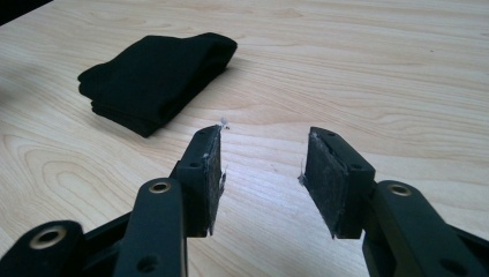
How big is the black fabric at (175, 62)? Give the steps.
Real size ~ 12.8 cm
Edge pixels: (100, 115), (217, 34)
Size in the image = sqrt((217 - 100)**2 + (115 - 34)**2) = 142 px
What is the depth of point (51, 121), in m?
0.24
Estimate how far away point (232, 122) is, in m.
0.20
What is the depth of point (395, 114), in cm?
18.2
